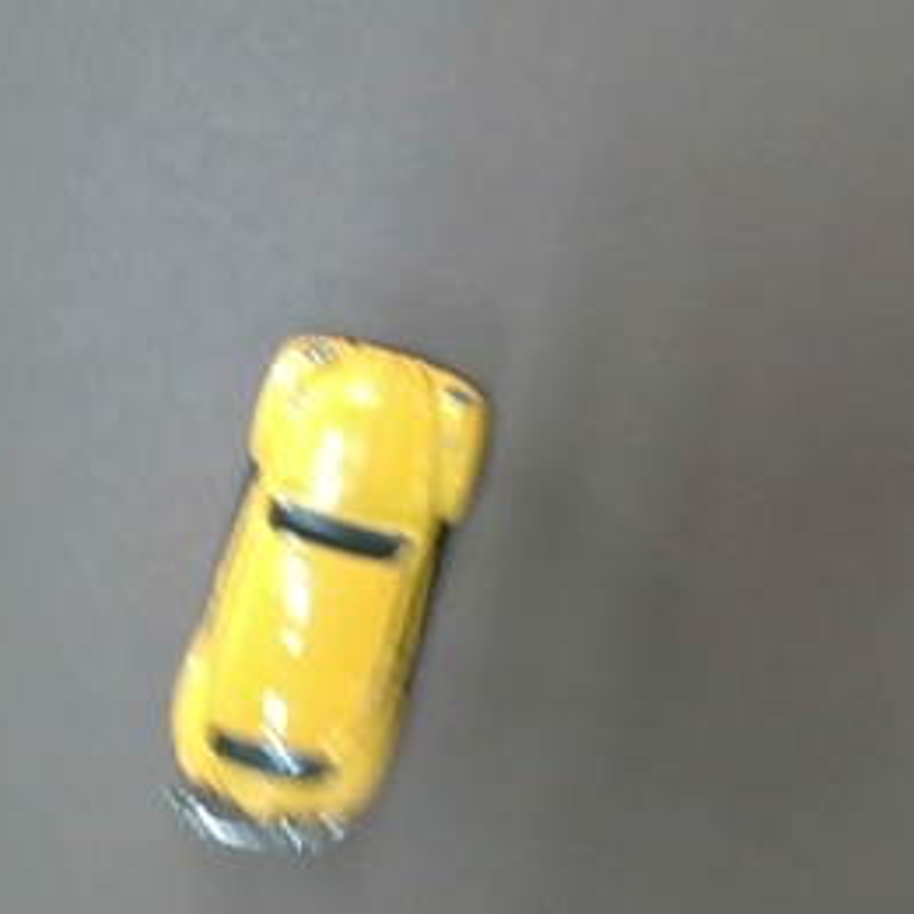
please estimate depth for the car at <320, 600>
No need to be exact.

Depth: 11in.

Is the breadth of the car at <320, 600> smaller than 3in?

yes

